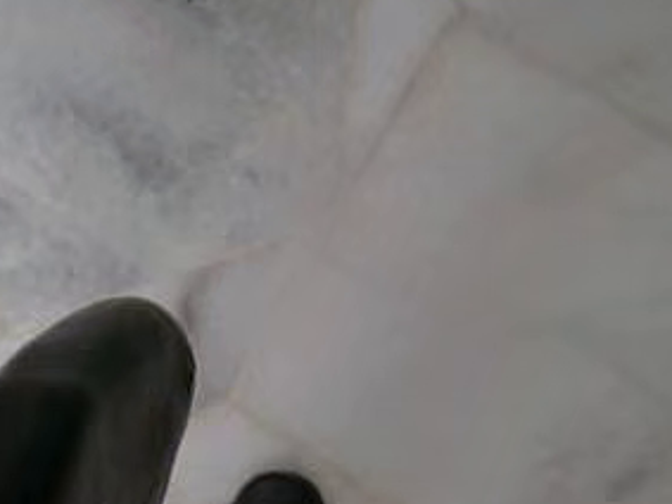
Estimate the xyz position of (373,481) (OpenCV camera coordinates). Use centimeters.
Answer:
(2.5, 15.4, 63.4)

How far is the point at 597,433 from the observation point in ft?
2.088

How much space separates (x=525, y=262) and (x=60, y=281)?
1.041 ft

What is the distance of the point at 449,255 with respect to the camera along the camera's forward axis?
0.652 metres

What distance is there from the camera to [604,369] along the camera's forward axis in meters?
0.641

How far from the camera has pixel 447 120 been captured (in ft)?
2.175

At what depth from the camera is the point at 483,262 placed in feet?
2.136

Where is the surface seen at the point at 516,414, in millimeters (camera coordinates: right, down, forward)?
(120, 109, 638)

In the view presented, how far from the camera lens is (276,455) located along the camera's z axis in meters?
0.637

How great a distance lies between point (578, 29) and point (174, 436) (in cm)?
62.6

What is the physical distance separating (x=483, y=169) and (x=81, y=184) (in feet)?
0.904

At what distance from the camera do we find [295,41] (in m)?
0.672

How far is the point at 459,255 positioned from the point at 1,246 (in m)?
0.315

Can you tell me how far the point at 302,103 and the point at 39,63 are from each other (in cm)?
18.8

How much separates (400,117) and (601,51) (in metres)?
0.145

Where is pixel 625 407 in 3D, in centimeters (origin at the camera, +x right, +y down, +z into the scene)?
(19.2, 10.4, 63.8)

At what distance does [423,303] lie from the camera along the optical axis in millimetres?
648

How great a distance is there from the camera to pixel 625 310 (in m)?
0.646
